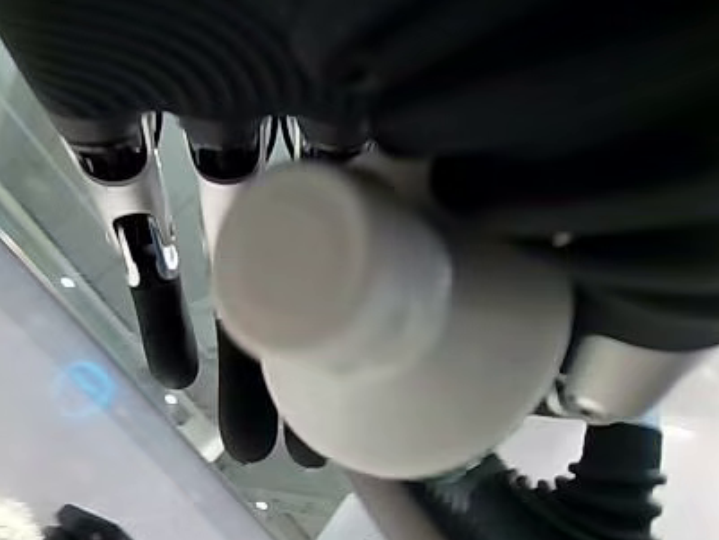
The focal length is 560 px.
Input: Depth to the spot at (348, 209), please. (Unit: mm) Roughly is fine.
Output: 67 millimeters
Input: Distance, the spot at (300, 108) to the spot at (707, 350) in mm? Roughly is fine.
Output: 70 millimeters
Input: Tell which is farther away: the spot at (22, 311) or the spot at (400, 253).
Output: the spot at (22, 311)
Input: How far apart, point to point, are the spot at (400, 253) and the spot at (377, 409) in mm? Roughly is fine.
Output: 37 millimeters
